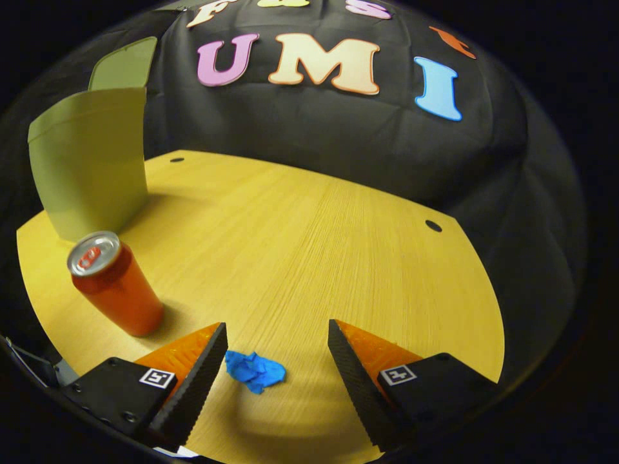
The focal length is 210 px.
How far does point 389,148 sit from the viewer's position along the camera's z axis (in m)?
0.57

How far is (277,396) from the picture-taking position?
12.2cm

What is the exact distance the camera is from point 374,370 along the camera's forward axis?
0.08m

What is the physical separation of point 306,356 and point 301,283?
101 mm

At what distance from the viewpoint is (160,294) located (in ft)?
0.60

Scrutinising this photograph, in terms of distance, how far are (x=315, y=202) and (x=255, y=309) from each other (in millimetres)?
310

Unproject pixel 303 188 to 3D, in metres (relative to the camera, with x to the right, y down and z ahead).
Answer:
(-0.012, -0.121, 0.511)

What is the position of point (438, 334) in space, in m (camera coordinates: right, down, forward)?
(0.176, 0.139, 0.207)

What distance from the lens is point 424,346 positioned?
0.19 m

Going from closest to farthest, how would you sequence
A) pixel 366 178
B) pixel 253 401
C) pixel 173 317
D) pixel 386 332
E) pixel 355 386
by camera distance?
pixel 355 386 < pixel 253 401 < pixel 173 317 < pixel 386 332 < pixel 366 178

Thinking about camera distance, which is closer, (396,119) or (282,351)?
(282,351)

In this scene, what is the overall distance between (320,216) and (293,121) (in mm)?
424

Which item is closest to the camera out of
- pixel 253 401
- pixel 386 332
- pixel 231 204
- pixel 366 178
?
pixel 253 401

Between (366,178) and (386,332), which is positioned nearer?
(386,332)

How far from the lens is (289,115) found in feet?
1.93

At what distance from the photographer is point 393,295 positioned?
0.26m

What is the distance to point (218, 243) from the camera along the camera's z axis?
276 mm

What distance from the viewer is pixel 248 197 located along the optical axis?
41.9 cm

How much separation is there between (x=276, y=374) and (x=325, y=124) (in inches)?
26.76

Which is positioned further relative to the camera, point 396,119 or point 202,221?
point 396,119

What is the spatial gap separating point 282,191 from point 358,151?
12.26 inches

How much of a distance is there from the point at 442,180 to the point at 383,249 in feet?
1.47

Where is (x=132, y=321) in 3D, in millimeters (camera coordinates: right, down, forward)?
(-149, 85, 118)
